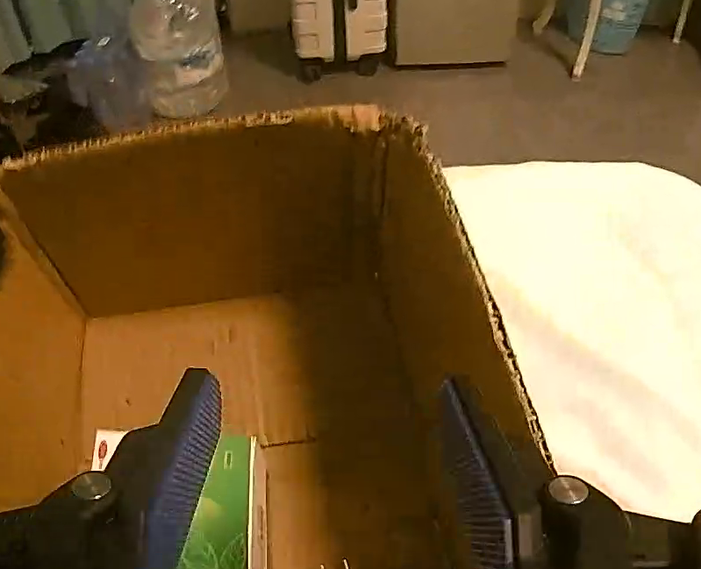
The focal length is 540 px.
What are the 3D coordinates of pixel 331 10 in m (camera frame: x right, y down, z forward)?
(-0.050, -0.766, 1.380)

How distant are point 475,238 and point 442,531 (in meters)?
0.210

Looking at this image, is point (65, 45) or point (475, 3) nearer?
point (475, 3)

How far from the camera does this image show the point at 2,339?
0.746 ft

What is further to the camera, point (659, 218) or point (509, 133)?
point (509, 133)

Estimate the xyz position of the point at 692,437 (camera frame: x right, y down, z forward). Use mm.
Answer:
(229, 106, 300)

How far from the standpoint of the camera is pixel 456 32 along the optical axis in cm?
148.5

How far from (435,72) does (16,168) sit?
156.5 centimetres

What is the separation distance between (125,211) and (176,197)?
0.095ft

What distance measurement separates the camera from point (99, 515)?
0.243 ft

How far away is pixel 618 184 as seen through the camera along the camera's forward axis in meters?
0.426

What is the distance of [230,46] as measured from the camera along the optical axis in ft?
5.568

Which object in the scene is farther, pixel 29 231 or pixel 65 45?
pixel 65 45

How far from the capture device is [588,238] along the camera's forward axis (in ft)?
1.286

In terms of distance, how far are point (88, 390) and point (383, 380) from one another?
0.183m

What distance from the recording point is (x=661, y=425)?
30.5 centimetres

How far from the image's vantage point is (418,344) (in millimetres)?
279

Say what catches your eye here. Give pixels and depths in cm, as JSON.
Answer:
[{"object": "white cover", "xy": [639, 323], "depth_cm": 34.9}, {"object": "cardboard box", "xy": [235, 217], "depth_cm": 28.1}]
